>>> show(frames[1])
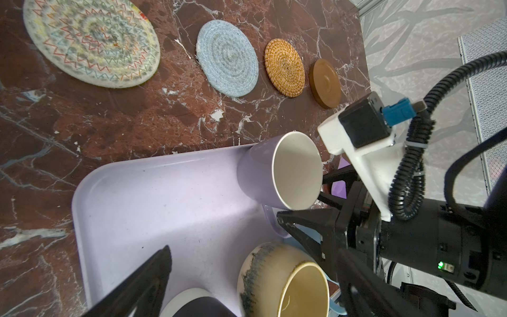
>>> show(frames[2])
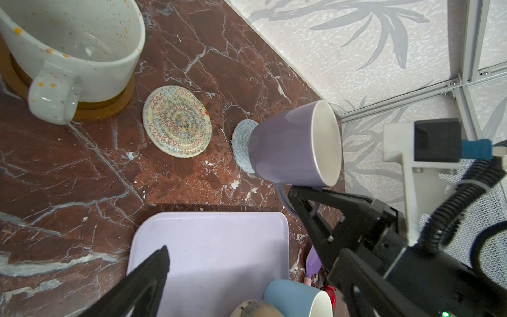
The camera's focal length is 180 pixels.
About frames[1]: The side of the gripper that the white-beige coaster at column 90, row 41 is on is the left.
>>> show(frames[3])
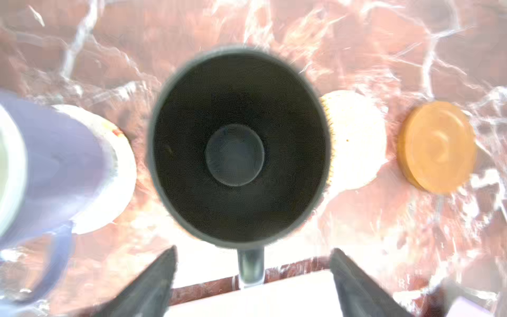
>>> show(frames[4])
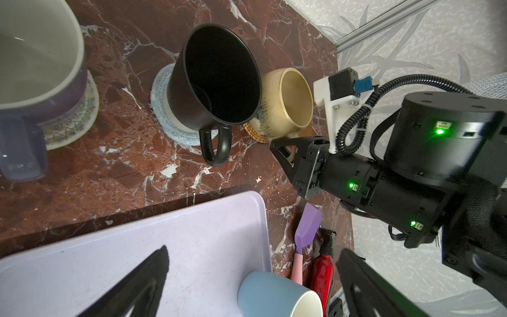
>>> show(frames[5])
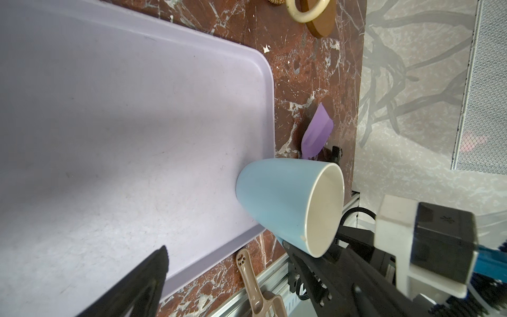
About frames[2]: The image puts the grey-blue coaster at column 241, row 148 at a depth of 35.6 centimeters.
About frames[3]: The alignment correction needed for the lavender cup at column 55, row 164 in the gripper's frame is 10.8 centimeters left and 4.1 centimeters up.
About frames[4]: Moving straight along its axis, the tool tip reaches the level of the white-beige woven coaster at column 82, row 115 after 11.5 centimeters.
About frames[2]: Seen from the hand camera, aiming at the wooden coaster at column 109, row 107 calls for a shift up.
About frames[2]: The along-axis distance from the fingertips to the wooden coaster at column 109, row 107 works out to 15.7 centimeters.
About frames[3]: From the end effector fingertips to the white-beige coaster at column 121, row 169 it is 14.7 centimeters.
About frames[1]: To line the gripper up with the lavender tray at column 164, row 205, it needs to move 9.8 centimeters left.
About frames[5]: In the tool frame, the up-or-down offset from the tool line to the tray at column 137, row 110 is 5.6 centimeters up.
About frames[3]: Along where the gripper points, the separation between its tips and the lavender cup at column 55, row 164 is 2.6 centimeters.
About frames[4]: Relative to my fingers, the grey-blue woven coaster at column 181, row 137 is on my left.
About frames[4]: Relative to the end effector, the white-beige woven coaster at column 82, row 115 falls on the left.
